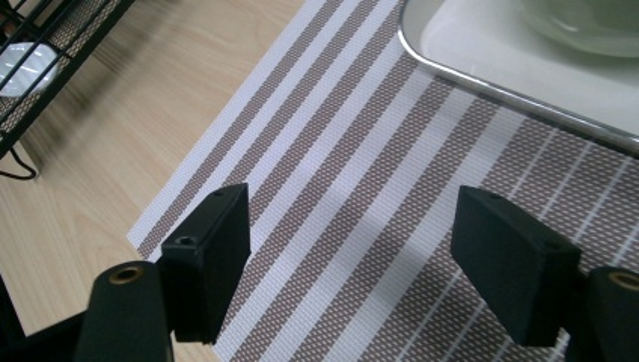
How far does the camera sit from the surface at <317, 239> in centimeters?
Answer: 16
Does the surface at <481, 21> lie beyond 21cm of the camera?
Answer: No.
For my depth test, please say which of the surface at <235, 85> and the surface at <20, 148> is the farther object.
Answer: surface at <20, 148>
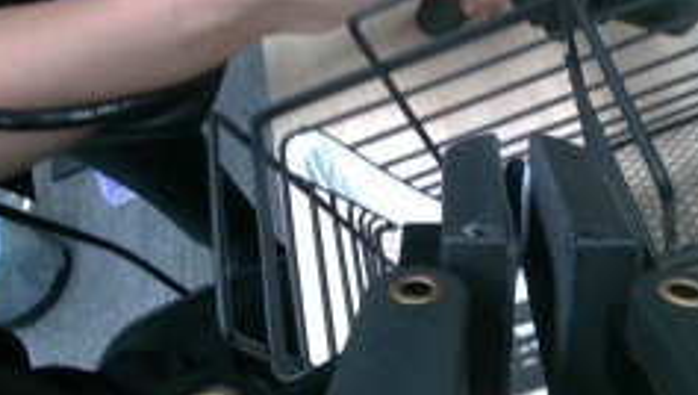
How far does the camera sit from the surface at <510, 110> in centimeters?
Answer: 30
Does the surface at <649, 110> lie beyond 35cm of the camera?
Answer: No.
For my depth test, please say which of the surface at <484, 246> and the surface at <184, 151> is the farther object.
Answer: surface at <184, 151>
